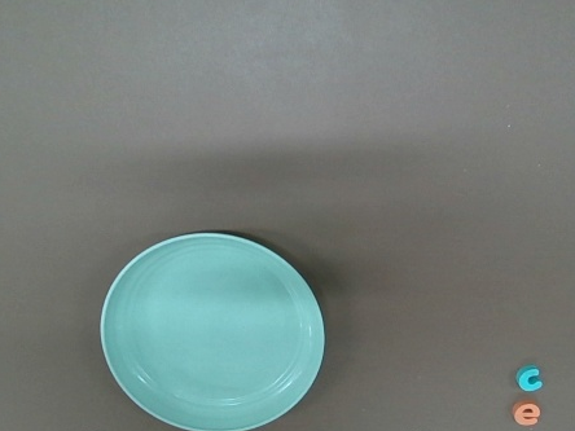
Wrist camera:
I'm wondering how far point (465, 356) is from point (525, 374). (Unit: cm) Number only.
6.1
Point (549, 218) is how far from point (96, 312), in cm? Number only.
41.8
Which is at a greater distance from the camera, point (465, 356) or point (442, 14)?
point (465, 356)
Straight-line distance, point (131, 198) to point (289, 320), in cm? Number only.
17.6
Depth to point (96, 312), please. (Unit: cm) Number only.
46.0
